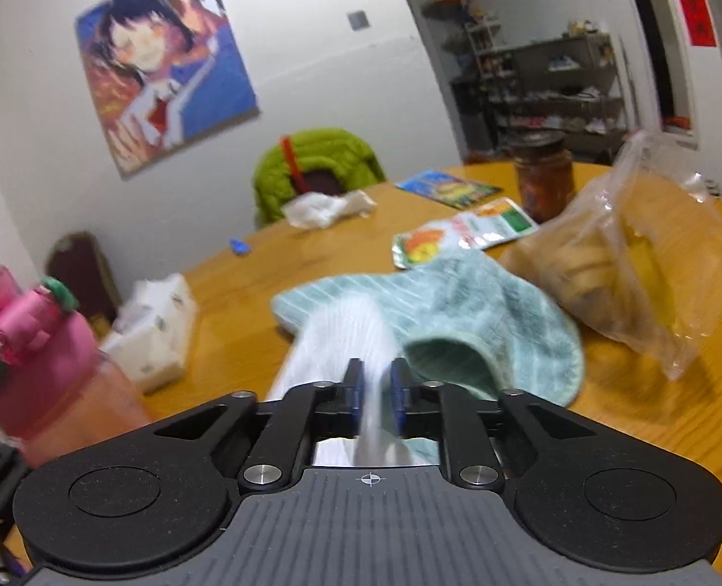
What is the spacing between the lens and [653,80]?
63.52 inches

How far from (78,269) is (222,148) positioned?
101.2cm

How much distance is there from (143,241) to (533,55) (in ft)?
11.030

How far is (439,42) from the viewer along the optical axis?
3214mm

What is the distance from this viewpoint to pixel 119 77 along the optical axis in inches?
53.99

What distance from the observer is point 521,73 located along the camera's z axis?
278.8 cm

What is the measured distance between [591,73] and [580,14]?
1.682 ft

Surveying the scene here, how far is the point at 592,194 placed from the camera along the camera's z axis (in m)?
0.188

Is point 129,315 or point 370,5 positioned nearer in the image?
point 129,315

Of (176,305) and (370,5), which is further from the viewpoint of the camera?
(370,5)

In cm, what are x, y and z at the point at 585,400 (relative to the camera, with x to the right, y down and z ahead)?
(12.5, 6.1, 17.2)

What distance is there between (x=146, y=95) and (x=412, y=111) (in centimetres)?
142.1

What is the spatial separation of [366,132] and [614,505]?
1.932m

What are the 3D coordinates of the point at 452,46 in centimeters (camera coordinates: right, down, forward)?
(96.6, -268.5, 325.0)

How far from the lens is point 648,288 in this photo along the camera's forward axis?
0.478 feet

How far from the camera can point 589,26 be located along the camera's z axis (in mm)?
1815

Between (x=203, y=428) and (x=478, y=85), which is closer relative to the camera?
(x=203, y=428)

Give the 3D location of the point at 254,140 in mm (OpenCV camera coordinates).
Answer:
(-542, -759, 1677)

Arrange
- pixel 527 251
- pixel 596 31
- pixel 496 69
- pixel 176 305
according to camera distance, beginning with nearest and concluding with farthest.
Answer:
pixel 527 251
pixel 176 305
pixel 596 31
pixel 496 69

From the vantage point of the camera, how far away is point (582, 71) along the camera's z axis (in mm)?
2115

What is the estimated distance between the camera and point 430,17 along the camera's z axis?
307.4cm

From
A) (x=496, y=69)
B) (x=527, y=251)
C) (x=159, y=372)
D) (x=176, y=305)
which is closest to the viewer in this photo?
(x=527, y=251)

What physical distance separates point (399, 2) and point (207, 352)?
199.6 centimetres
